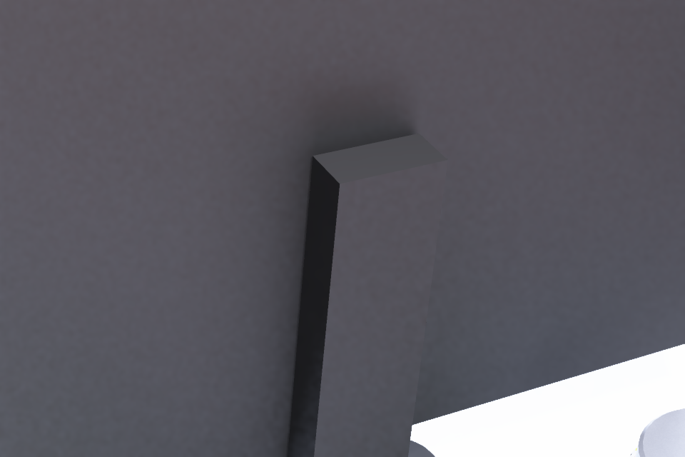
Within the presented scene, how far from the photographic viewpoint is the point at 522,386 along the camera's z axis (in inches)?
36.23

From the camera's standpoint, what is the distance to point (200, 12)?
2.274ft

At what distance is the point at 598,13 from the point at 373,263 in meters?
0.16

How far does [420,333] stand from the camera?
0.82 m

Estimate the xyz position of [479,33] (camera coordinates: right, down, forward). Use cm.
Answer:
(6.2, -8.7, 77.3)

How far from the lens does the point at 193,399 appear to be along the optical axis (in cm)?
80.5

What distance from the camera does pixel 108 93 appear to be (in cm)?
69.2

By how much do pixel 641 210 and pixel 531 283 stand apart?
0.07 meters

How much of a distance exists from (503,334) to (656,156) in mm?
120

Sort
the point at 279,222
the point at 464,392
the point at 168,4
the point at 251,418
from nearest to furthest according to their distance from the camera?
the point at 168,4 < the point at 279,222 < the point at 251,418 < the point at 464,392

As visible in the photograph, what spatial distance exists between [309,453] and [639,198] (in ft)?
0.71

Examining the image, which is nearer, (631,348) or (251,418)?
(251,418)

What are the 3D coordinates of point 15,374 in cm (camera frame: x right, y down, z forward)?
(-14.1, 6.3, 74.5)

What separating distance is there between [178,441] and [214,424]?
0.062 feet

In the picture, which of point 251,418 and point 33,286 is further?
point 251,418

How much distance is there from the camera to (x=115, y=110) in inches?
27.48

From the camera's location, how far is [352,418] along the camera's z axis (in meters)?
0.83

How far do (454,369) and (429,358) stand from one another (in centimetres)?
2.0

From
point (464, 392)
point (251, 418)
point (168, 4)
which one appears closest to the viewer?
point (168, 4)

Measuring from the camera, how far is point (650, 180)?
883mm

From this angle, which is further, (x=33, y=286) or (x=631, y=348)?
(x=631, y=348)

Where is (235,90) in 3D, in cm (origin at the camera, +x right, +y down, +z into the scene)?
(-4.5, -5.8, 72.2)

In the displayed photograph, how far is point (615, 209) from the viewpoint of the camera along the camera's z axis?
88.2 cm
